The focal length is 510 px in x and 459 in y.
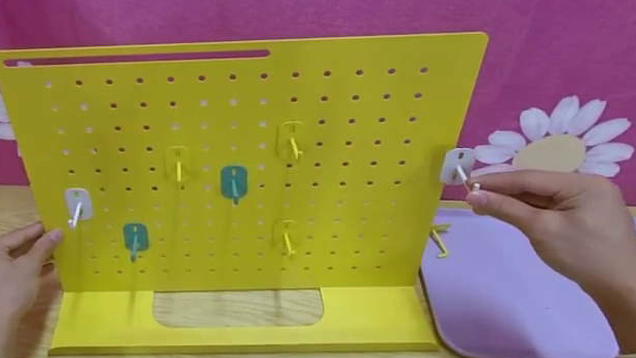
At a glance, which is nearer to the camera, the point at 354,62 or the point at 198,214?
the point at 354,62

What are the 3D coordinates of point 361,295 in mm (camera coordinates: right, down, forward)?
(44, 143, 613)

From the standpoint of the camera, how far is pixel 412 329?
586 mm

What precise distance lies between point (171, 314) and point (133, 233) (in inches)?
4.54

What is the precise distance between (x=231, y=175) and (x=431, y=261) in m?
0.29

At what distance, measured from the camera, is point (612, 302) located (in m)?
0.41

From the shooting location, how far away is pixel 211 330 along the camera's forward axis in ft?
1.81

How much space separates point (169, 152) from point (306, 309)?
0.26 meters

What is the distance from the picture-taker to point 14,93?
38.9 cm

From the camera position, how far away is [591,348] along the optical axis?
598mm

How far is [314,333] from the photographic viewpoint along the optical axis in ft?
1.87

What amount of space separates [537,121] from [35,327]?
0.62 m

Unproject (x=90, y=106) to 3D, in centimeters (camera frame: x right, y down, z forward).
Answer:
(-19.4, -6.9, 41.1)

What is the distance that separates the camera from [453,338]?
58.5 cm

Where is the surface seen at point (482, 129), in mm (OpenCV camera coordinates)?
(186, -67, 668)

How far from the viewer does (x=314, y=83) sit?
0.44 m

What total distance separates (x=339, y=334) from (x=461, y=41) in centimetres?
34.1

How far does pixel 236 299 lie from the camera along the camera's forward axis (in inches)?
23.08

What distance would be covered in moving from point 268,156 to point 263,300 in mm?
207
